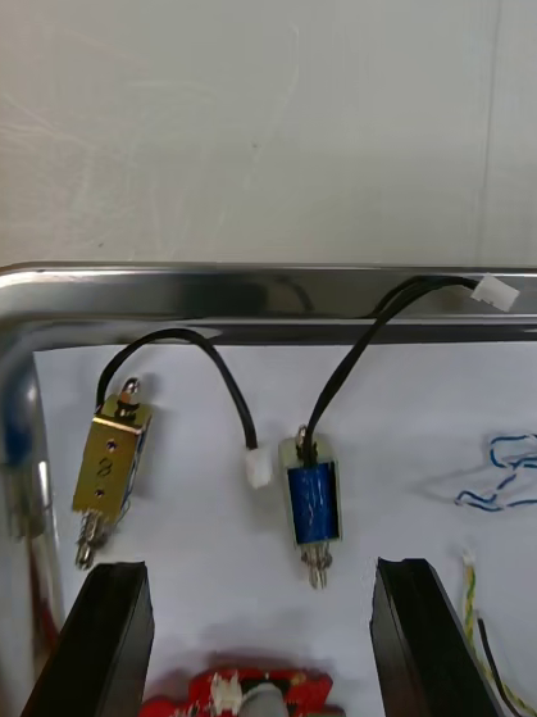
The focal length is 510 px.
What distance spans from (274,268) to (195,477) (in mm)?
73

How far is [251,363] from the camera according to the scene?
14.8 centimetres

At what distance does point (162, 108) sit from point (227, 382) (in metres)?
0.08

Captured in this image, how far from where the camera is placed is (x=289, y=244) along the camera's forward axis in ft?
0.46

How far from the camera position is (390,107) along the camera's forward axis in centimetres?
13.5

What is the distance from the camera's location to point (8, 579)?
5.65 inches

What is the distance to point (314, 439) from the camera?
157 millimetres

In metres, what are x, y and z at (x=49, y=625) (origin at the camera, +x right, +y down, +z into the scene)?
(-0.069, 0.084, 0.160)

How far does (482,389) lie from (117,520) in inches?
4.63

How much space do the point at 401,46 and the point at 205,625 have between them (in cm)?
18.6

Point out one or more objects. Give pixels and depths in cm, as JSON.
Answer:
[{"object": "metal tray", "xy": [226, 286], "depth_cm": 11.6}]

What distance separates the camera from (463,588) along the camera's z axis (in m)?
0.18

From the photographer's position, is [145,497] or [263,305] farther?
[145,497]

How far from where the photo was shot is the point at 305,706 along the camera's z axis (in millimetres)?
180

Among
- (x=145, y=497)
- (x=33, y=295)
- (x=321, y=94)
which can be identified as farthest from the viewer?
(x=145, y=497)

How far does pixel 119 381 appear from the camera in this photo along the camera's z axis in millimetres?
143

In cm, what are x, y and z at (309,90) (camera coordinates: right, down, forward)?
(1.1, -7.1, 13.1)

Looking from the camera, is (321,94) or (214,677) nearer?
(321,94)
